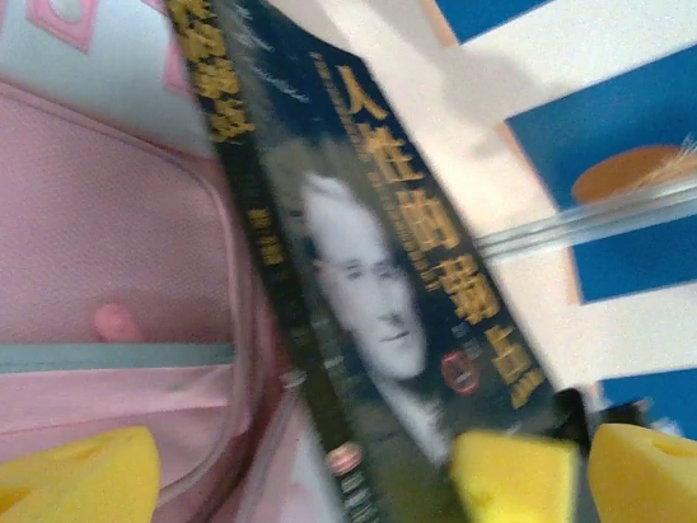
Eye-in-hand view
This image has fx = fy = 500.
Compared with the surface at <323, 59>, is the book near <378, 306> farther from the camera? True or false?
False
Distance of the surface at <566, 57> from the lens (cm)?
48.7cm
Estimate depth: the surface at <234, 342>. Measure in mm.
231mm
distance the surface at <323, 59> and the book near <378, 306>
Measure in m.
0.120m
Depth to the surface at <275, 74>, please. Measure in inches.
6.3in
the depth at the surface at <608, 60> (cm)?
48.9cm
